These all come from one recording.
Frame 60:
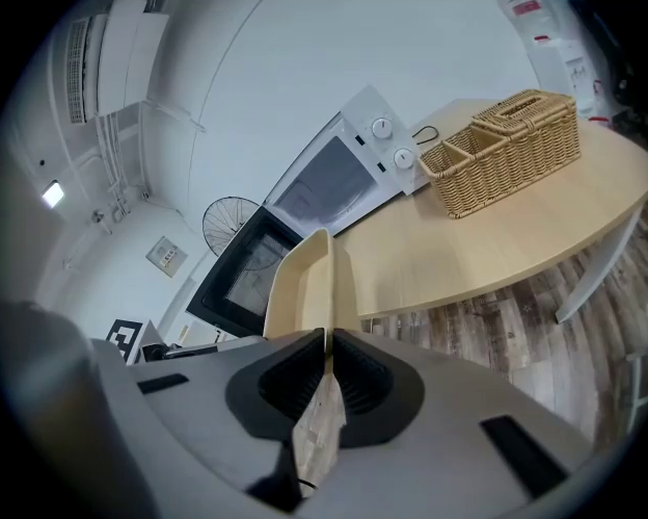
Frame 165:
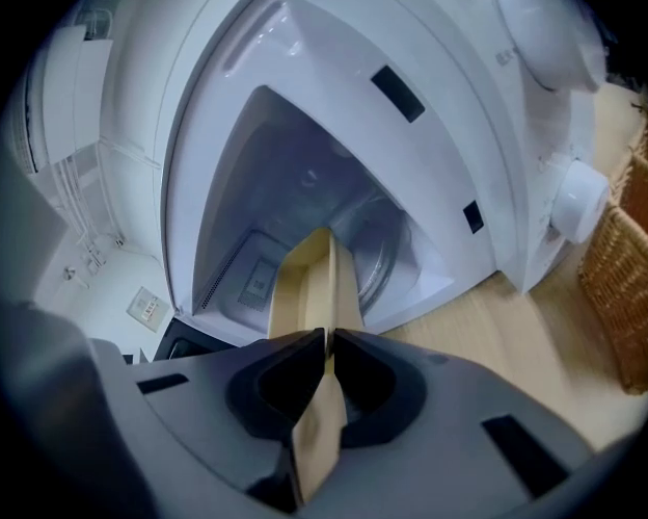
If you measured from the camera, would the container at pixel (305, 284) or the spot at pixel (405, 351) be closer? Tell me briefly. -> The closer one is the spot at pixel (405, 351).
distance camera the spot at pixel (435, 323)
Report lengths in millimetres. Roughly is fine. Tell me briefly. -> It's roughly 149 millimetres from the lens.
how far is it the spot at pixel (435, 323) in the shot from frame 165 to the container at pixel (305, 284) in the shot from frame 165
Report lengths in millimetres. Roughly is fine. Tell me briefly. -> Approximately 176 millimetres.
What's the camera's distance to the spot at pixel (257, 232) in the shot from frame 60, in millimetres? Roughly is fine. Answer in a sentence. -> The spot at pixel (257, 232) in the shot from frame 60 sits about 450 millimetres away.
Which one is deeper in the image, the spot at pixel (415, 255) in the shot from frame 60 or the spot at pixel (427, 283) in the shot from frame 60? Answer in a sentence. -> The more distant is the spot at pixel (415, 255) in the shot from frame 60.
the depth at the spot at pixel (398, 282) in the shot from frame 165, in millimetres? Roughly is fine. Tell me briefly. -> Around 167 millimetres.
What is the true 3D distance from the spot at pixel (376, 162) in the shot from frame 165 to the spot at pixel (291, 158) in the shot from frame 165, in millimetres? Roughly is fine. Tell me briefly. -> Best guess: 283 millimetres.
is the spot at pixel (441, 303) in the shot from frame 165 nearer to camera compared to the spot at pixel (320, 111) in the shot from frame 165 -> No
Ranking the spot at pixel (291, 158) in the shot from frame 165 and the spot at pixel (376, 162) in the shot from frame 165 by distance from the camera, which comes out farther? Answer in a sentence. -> It would be the spot at pixel (291, 158) in the shot from frame 165.
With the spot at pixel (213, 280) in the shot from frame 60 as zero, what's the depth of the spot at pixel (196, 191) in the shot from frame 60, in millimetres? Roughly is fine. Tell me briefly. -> 1498 millimetres behind.
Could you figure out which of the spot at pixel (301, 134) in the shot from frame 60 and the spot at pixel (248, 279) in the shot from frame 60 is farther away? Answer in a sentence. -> The spot at pixel (301, 134) in the shot from frame 60 is further away.
